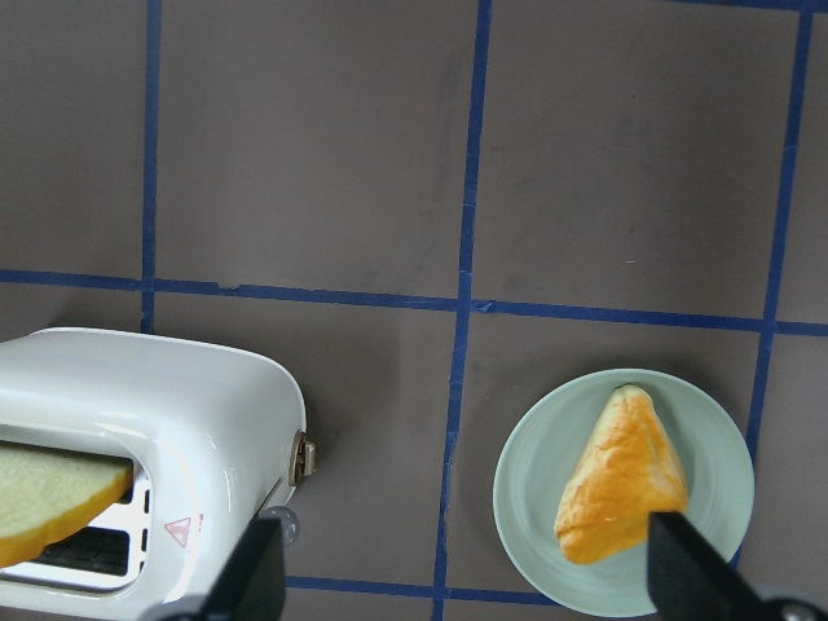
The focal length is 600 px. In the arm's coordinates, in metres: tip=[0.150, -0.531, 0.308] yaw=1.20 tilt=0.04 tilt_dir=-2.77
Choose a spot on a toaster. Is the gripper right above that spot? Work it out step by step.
Toaster: pixel (205, 417)
Going straight down, the gripper lands at: (444, 359)
Gap right in the image ≈ -0.135 m
Gap up in the image ≈ -0.009 m
Image right, in the arm's axes = (cos(yaw), sin(yaw)) = (cos(1.20), sin(1.20)) = (0.362, 0.932)
Image up, in the arm's axes = (-sin(yaw), cos(yaw)) = (-0.932, 0.362)
Move = gap right × image right + gap up × image up = -0.135 × (0.362, 0.932) + (-0.009) × (-0.932, 0.362) = (-0.040, -0.129) m
Target = tip + move = (0.150, -0.531) + (-0.040, -0.129) = (0.110, -0.660) m
Distance to move = √((-0.040)² + (-0.129)²) = 0.135 m
Lined up (within 0.02 m)? 0.135 ≥ 0.02, so no
